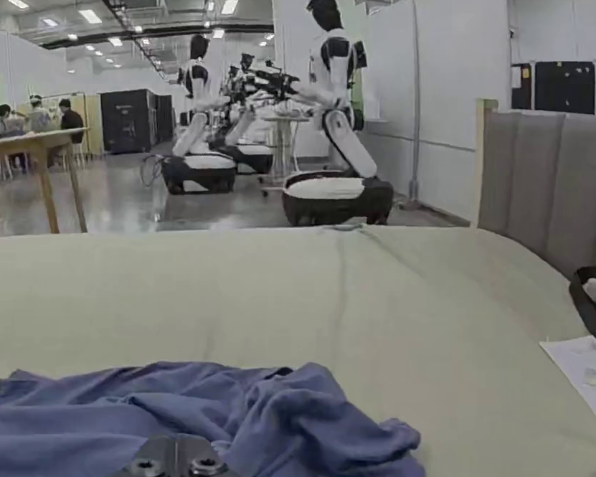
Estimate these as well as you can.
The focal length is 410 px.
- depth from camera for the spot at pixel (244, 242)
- Roughly 38.6 in.
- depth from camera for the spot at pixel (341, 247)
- Roughly 38.2 in.
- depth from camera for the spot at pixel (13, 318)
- Roughly 20.9 in.
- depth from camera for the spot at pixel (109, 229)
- Roughly 108.3 in.
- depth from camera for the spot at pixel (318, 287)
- Roughly 28.7 in.
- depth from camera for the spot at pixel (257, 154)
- Roughly 188.1 in.
